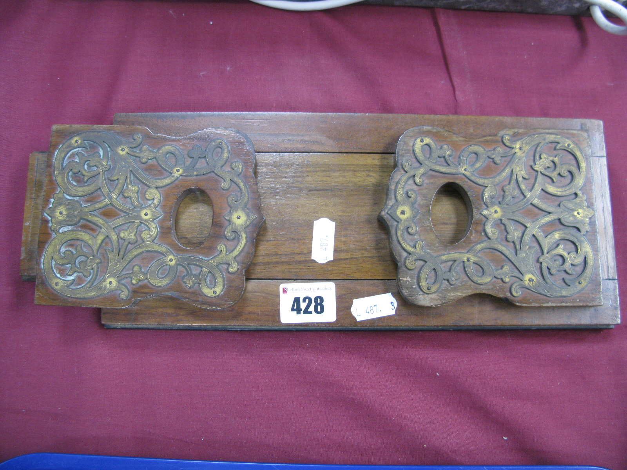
How much distance separates the camera from the wooden base board seen at [351, 200]?
Answer: Its depth is about 304 millimeters.
How much distance separates the camera from the carved wooden end panel seen at [140, 216]?
Answer: Its depth is about 281 millimeters.
How much distance separates the camera from the white paper tag seen at [307, 302]?
Answer: Its depth is about 296 millimeters.
How much distance separates the camera from the oval cutout in wood seen at [451, 213]?
Answer: Its depth is about 304 millimeters.
How much distance separates the camera from the brass foliate scroll decoration seen at [504, 221]?
Answer: Its depth is about 287 millimeters.
check: width of the oval cutout in wood seen at [451, 213] < 70 millimeters?
Answer: Yes.
Judging by the image, how wide do you think the brass foliate scroll decoration seen at [504, 221] is?
Answer: 137 millimeters, roughly.
Give your best guess for how wide the white paper tag seen at [307, 302] is.
Answer: About 37 millimeters, judging by the image.
